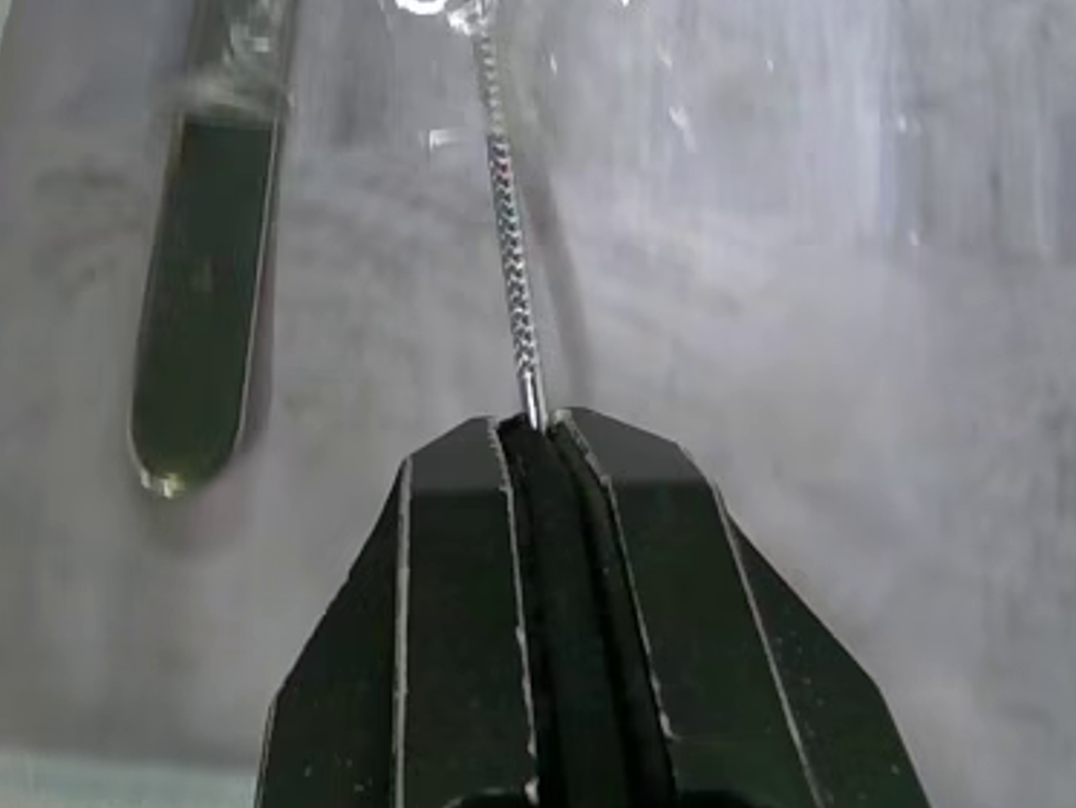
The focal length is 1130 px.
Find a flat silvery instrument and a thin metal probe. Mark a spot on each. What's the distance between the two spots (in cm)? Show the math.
Flat silvery instrument: pixel (220, 243), depth ≈ 11.3 cm
Thin metal probe: pixel (497, 154), depth ≈ 11.7 cm
Offset across the image ≈ 3.0 cm
Depth offset = 11.7 - 11.3 = 0.4 cm
Total distance = sqrt(offset across the image^2 + depth offset^2) = sqrt(3.0^2 + 0.4^2) = 3.0 cm
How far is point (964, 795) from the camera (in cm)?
11.1
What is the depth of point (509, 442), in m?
0.104
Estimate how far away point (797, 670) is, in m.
0.063
